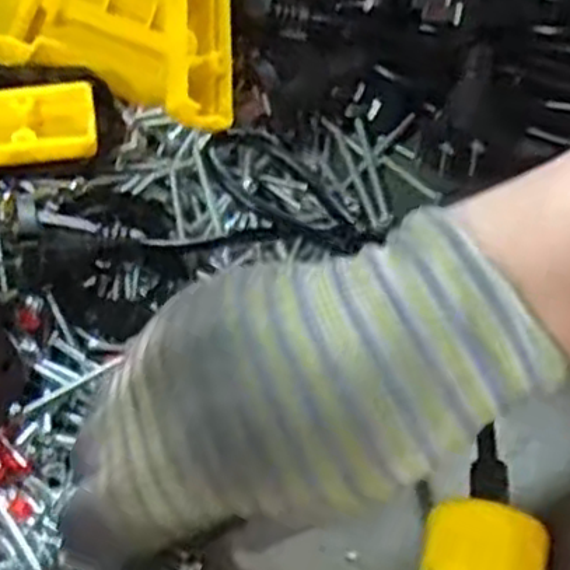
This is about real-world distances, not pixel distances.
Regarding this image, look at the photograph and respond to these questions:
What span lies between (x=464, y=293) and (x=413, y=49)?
193 mm

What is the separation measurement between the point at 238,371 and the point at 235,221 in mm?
146

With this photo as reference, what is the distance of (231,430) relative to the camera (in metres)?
0.222

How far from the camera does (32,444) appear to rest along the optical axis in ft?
0.998

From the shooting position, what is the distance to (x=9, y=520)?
286 mm

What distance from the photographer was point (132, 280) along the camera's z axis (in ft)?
1.144

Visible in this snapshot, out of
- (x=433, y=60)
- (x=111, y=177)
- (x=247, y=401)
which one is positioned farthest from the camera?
(x=433, y=60)

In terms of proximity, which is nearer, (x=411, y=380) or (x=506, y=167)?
(x=411, y=380)

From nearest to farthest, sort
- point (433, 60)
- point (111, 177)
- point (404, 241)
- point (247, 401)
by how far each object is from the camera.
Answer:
1. point (247, 401)
2. point (404, 241)
3. point (111, 177)
4. point (433, 60)

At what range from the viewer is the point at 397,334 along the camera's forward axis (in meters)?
0.234

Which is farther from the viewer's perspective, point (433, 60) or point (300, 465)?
point (433, 60)

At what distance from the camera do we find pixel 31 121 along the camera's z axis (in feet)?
1.134

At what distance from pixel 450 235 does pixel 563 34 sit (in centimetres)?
19.4

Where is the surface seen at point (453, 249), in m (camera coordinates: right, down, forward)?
(0.043, -0.009, 0.241)

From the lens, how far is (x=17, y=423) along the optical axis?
11.97 inches

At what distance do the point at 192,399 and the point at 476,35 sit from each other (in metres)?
0.237

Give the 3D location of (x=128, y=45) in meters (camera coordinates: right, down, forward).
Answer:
(-0.066, -0.101, 0.385)

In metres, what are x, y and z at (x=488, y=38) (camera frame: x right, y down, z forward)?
(0.084, -0.103, 0.396)

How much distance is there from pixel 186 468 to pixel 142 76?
0.218 metres

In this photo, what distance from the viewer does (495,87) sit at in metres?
0.407

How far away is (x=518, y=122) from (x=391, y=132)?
5.5 cm

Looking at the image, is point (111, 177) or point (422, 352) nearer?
point (422, 352)

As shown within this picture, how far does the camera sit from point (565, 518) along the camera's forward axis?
305 mm
